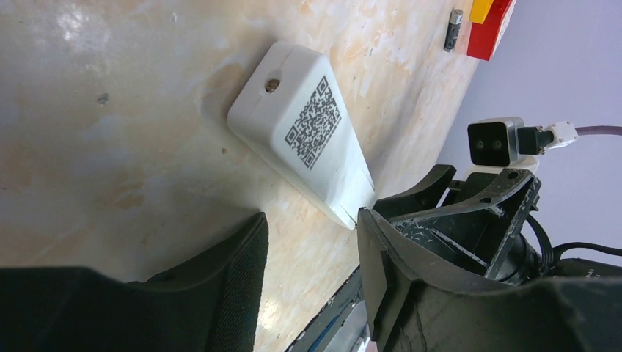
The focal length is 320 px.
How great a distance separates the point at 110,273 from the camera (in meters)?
0.090

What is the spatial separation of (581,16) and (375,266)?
73.7cm

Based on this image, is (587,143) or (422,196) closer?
(422,196)

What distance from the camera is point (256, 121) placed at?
96 millimetres

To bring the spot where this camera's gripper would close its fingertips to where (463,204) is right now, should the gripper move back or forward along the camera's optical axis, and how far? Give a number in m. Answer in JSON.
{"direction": "forward", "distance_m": 0.074}

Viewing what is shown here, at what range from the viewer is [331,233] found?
0.850 feet

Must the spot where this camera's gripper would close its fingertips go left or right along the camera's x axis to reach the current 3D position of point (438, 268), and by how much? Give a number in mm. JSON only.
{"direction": "right", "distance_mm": 34}

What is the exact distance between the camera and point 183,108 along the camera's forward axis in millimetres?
87

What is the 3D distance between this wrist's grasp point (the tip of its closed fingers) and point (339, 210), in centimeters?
2.8

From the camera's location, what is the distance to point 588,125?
610 mm

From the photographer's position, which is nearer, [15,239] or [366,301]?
[15,239]

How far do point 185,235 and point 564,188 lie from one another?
0.788m

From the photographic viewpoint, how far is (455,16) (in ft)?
0.947

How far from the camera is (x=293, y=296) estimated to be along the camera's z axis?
244mm

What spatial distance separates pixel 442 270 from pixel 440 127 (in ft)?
1.680

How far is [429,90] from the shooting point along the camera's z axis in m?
0.346

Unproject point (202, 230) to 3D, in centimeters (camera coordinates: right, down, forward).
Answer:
(-4.2, 2.0, 11.7)

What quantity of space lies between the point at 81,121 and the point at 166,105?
0.067 feet

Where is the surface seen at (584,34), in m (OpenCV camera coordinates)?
(0.497, -0.262, 0.582)

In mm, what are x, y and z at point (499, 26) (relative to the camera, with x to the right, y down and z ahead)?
(225, -183, 384)

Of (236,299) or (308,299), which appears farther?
(308,299)

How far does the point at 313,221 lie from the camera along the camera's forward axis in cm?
21.2

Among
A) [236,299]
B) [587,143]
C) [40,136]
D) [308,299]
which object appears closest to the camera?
[40,136]

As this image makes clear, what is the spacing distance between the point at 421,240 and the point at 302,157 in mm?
133

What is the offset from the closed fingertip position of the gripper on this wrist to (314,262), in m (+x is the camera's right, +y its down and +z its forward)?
(-0.002, 0.050, 0.104)

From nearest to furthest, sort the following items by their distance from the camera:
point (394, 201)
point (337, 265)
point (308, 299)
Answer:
point (394, 201) < point (308, 299) < point (337, 265)
